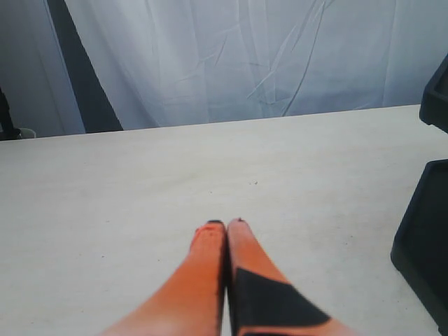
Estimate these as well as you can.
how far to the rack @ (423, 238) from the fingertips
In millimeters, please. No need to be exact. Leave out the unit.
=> 302
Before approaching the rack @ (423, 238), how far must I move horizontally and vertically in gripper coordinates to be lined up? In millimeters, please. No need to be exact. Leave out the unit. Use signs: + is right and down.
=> 197, 128
